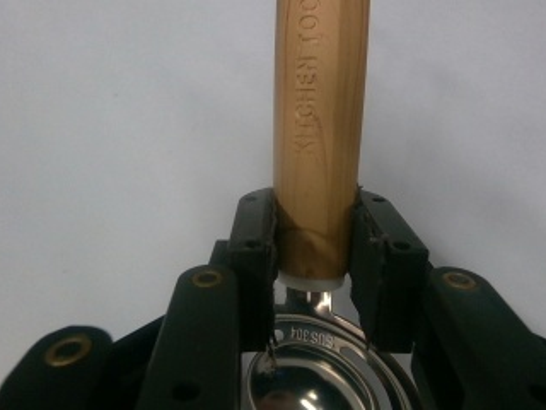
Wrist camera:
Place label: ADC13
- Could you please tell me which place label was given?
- The place label given is ADC13.
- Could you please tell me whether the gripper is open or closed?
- The gripper is closed around the handle of the tool.
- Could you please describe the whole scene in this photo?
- Two dark gripper fingers reach in from the bottom of the photo, one on each side of a kitchen tool with a wooden handle. The tool has a shiny, round metal part at its lower end, stamped with SUS304. The background is plain and otherwise empty.
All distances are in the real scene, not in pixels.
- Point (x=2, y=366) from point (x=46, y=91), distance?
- 5.4 inches
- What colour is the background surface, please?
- Light grey.
